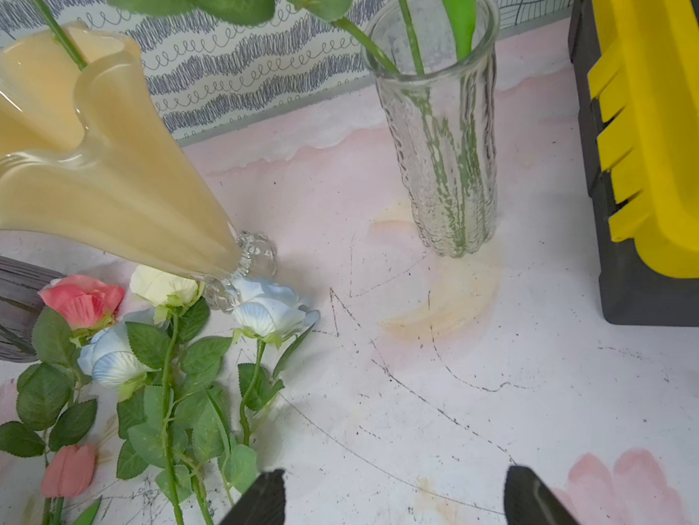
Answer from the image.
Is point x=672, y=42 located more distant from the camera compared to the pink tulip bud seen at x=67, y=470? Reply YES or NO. NO
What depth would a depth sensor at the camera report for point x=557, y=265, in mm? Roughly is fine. 320 mm
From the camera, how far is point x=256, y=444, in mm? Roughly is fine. 346 mm
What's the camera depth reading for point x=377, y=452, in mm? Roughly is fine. 307 mm
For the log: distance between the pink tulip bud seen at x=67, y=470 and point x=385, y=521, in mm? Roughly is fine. 302 mm
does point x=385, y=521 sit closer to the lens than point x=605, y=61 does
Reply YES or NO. NO
